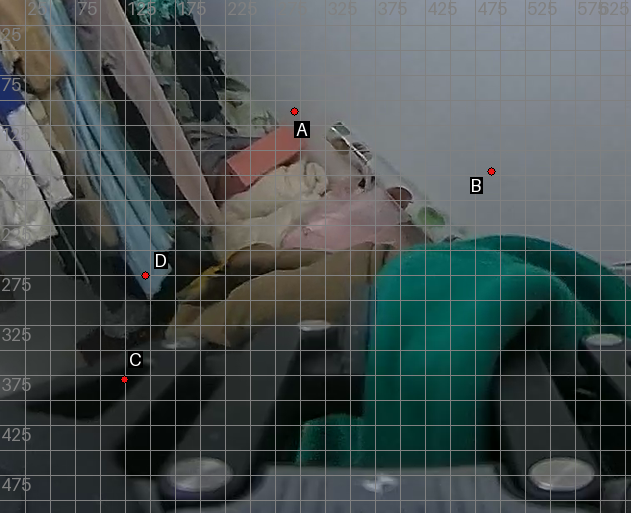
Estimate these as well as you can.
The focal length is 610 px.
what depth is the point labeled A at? 2.3 m
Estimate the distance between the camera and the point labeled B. 1.9 m
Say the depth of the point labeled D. 1.7 m
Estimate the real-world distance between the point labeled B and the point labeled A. 0.8 m
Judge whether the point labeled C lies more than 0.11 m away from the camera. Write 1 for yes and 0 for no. 0
